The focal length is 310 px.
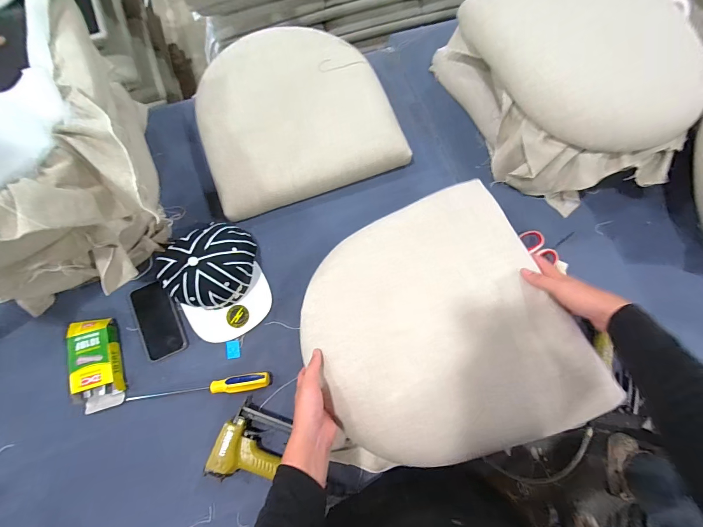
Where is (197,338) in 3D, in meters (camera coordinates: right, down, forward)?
(-0.326, 0.158, 0.659)

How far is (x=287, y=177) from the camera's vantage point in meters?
0.690

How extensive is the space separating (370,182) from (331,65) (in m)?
0.300

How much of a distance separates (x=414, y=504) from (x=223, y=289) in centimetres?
52.5

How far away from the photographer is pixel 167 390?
2.110 ft

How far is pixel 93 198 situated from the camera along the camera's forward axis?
47.2cm

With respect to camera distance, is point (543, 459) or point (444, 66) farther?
point (543, 459)

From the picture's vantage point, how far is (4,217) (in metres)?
0.407

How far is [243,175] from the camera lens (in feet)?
2.234

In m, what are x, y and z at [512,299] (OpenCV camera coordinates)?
(0.273, 0.061, 0.529)

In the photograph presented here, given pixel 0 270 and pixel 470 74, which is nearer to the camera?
pixel 0 270

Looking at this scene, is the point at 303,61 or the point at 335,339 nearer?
the point at 335,339

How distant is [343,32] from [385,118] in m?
0.870

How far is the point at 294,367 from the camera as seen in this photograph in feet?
2.122

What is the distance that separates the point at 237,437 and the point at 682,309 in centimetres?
102.0

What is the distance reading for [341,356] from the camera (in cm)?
55.1

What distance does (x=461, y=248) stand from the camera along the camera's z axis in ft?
1.915

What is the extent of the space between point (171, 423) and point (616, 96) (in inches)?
42.18

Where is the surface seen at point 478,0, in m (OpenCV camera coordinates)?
(0.272, -0.564, 0.669)

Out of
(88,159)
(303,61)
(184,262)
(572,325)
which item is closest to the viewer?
(88,159)

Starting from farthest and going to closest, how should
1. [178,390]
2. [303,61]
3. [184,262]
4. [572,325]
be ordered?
[303,61]
[178,390]
[184,262]
[572,325]

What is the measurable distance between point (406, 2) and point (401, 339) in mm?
1416

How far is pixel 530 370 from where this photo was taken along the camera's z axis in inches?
19.07
